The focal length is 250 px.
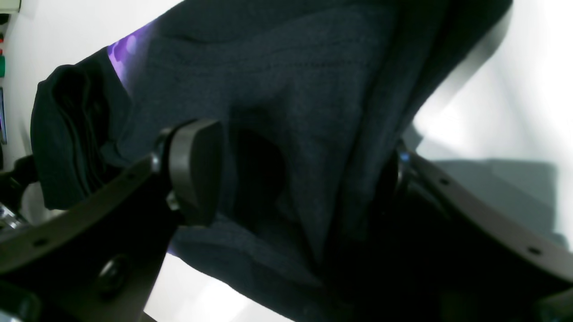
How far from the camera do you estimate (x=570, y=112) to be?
0.09m

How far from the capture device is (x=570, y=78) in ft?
0.29
